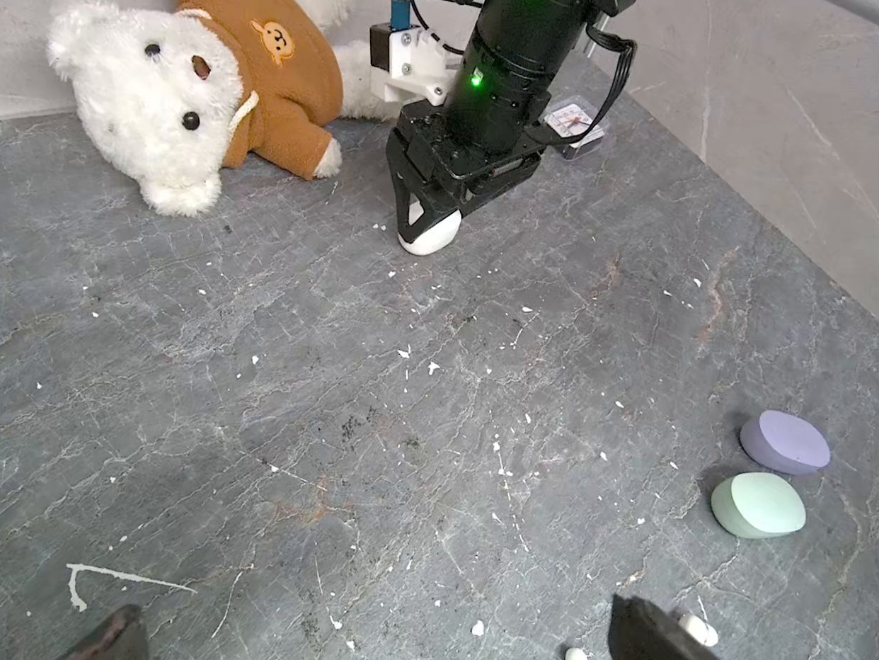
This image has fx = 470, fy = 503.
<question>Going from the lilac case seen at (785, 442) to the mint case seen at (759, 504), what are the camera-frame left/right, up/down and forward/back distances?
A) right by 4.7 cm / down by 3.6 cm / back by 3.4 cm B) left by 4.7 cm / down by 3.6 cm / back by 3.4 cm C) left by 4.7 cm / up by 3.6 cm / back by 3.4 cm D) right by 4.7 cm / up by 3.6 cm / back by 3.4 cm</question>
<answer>B</answer>
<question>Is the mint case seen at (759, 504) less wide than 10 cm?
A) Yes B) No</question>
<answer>A</answer>
